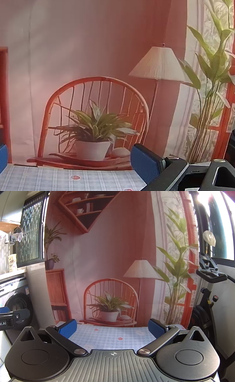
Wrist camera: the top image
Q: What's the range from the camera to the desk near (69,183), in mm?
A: 646 mm
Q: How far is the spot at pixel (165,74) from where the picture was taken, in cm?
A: 82.2 cm
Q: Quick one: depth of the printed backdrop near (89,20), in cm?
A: 70.0 cm
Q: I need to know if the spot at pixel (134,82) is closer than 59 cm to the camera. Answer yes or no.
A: no
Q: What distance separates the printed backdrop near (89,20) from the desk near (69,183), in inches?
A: 21.5 in
